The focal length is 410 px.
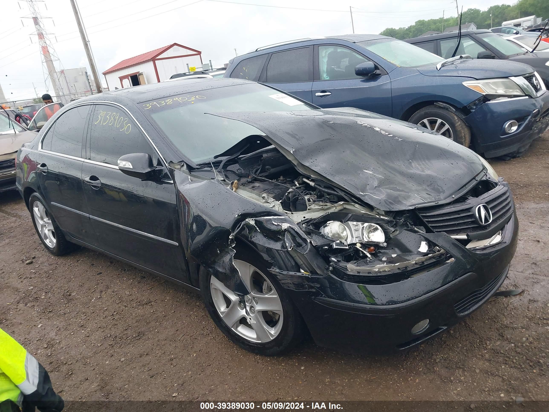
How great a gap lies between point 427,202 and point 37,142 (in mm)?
4112

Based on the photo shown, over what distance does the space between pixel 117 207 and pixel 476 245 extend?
2540 millimetres

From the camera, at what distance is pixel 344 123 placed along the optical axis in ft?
9.78

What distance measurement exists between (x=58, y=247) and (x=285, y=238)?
343 centimetres

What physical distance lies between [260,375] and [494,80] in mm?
4670

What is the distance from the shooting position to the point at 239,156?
3.02 metres

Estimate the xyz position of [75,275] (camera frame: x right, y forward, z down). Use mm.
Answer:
(-2037, 4172, 711)

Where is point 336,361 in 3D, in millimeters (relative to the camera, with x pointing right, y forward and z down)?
(373, 2449, 931)

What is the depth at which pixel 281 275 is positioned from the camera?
2.15 meters

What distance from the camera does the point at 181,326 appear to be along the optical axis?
3.04 metres

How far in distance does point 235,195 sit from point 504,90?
4336 millimetres

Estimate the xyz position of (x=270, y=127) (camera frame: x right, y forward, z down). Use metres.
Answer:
(-0.03, 2.66, -0.51)

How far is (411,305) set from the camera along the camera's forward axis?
199 centimetres

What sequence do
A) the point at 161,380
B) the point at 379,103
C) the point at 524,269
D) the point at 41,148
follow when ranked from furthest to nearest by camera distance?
the point at 379,103 → the point at 41,148 → the point at 524,269 → the point at 161,380

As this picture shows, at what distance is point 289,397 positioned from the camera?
2.24 meters

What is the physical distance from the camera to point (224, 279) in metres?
2.39

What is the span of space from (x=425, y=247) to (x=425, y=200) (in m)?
0.30

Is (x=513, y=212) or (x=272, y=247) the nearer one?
(x=272, y=247)

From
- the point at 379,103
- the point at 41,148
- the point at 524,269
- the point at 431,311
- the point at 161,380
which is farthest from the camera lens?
the point at 379,103

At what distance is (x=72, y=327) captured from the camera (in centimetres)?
328

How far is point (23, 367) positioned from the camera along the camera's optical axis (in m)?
1.65

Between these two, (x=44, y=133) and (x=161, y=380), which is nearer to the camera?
(x=161, y=380)
